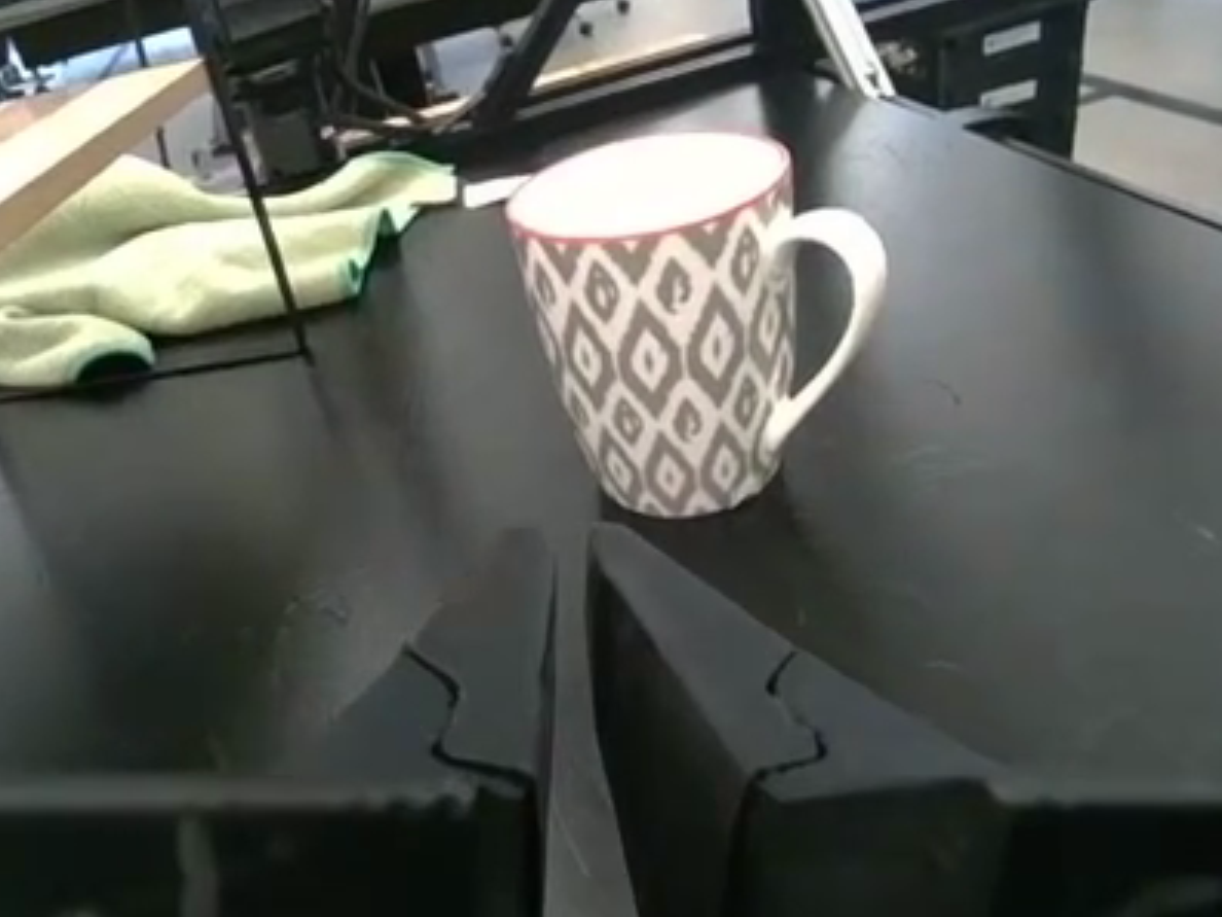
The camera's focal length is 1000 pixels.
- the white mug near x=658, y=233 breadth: 3.9 inches
